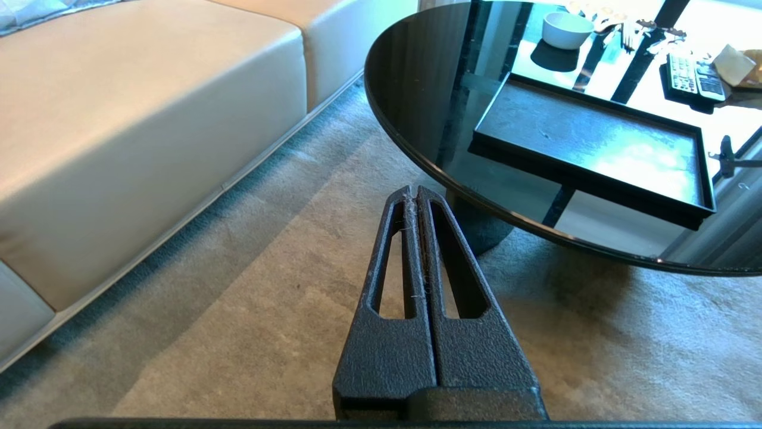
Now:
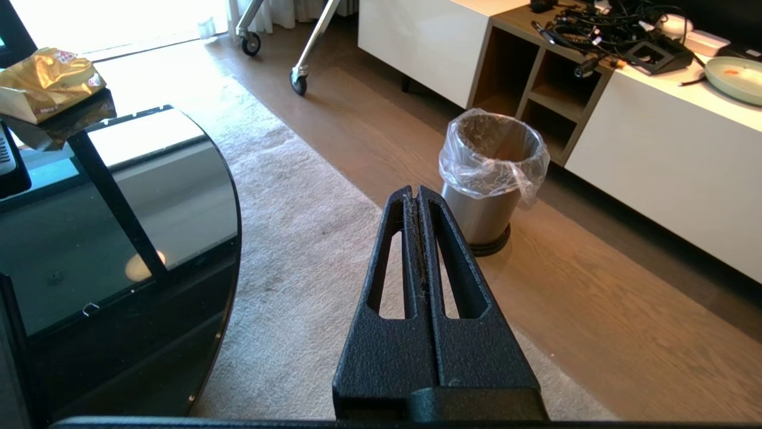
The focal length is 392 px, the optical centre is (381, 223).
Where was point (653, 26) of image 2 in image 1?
out of view
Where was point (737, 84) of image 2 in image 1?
out of view
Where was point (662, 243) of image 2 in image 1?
out of view
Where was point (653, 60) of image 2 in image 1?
out of view
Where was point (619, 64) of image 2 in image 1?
out of view
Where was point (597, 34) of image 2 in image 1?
out of view
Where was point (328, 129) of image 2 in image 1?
hidden
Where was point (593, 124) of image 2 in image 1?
out of view
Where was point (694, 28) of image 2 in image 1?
out of view
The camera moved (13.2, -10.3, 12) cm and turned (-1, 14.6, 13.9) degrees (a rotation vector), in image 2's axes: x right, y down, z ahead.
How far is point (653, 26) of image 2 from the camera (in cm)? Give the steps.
In image 1: out of view, so can't triangulate
Estimated depth ≈ 95.4 cm
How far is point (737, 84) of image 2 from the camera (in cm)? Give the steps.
In image 1: out of view, so can't triangulate
Estimated depth ≈ 87.8 cm
